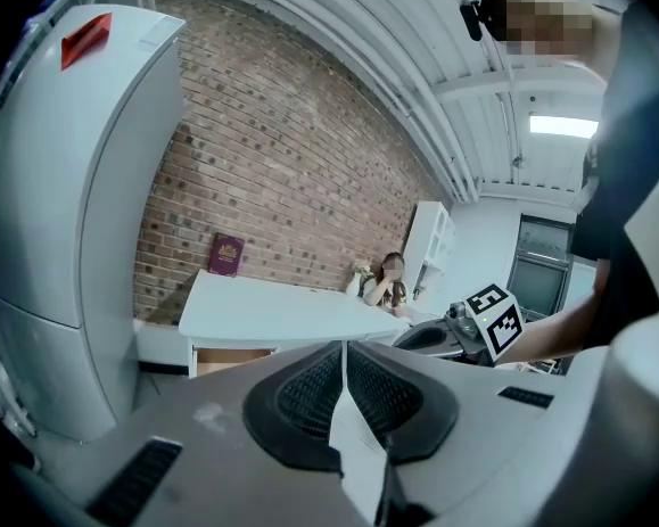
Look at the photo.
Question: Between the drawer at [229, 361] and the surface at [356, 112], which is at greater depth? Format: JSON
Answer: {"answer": "surface at [356, 112]"}

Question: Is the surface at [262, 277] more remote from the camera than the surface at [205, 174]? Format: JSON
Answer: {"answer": true}

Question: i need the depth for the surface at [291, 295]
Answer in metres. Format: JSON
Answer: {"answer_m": 1.003}

